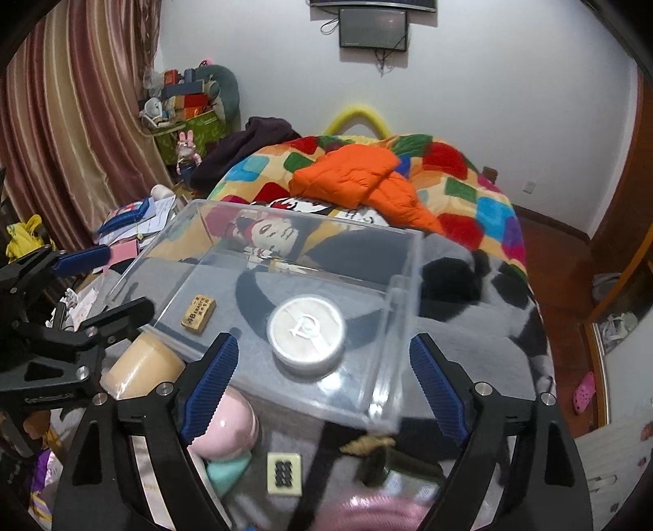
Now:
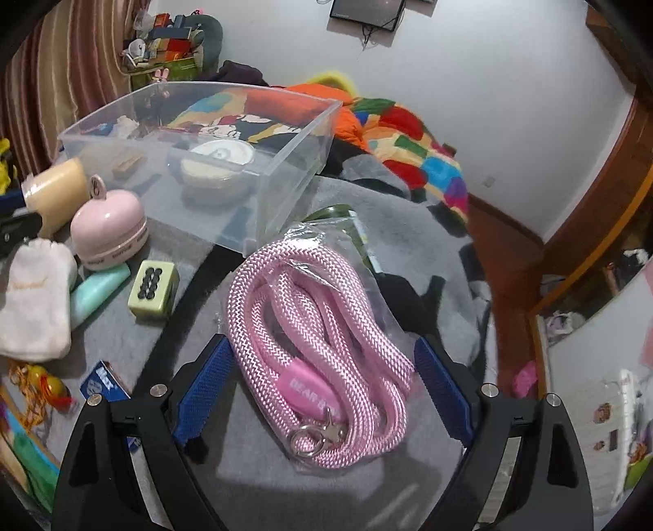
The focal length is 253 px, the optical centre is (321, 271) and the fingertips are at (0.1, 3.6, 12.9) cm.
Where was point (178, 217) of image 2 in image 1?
[281, 395]
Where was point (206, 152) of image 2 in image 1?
[293, 327]
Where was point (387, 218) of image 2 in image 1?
[473, 354]
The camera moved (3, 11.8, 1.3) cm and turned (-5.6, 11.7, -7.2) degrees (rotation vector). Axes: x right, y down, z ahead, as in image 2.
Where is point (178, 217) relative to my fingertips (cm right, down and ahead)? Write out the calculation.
Same point in image 1: (281, 395)
Lens distortion: too large to triangulate
Estimated depth ≈ 15.9 cm
Right of the camera ≈ -10.3 cm
Down from the camera ≈ -3.9 cm
From the fingertips = (right, down, depth) - fingertips = (-10.3, -3.9, 15.9) - (0.1, 3.6, 12.9) = (-10.4, -7.5, 3.0) cm
Between the fingers? no
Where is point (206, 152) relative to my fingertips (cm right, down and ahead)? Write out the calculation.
Same point in image 1: (293, 327)
Lens distortion: too large to triangulate
Estimated depth ≈ 18.3 cm
Right of the camera ≈ -9.8 cm
Down from the camera ≈ -10.1 cm
From the fingertips = (right, down, depth) - fingertips = (-9.8, -10.1, 18.3) - (0.1, 3.6, 12.9) = (-9.9, -13.7, 5.4) cm
Between the fingers? no
